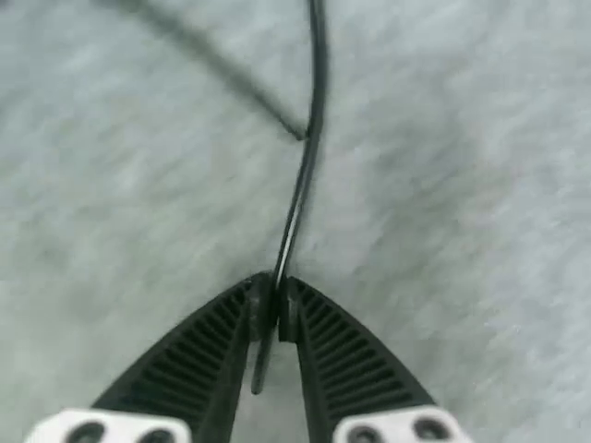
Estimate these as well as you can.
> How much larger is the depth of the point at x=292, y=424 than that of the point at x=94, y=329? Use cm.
about 2.7 centimeters
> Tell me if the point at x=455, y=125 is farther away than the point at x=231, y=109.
yes
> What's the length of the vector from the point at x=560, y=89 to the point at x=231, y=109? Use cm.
about 11.1 centimeters
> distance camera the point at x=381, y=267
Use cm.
about 13.3 centimeters
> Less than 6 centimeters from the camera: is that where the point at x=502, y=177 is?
no
